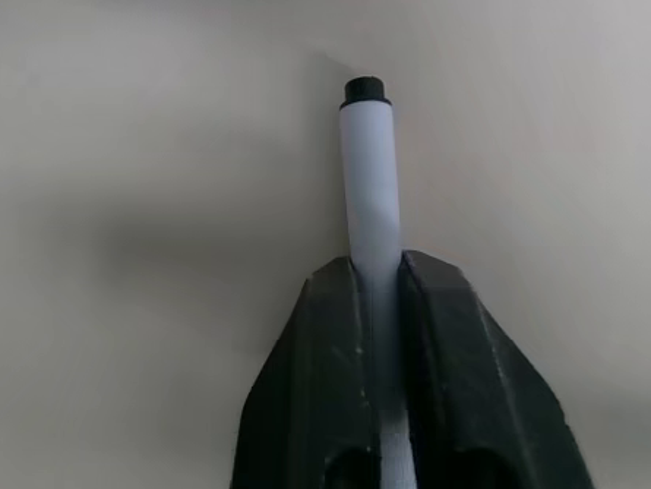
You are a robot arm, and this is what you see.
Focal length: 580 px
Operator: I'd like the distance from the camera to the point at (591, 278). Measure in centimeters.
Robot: 10.3 centimeters
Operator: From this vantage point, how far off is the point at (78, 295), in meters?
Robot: 0.104 meters
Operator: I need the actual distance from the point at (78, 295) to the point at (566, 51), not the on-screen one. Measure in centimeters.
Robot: 10.2 centimeters
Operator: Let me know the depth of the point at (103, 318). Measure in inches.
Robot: 4.0 inches
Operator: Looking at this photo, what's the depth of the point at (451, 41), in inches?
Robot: 4.3 inches
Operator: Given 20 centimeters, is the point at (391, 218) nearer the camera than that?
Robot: yes
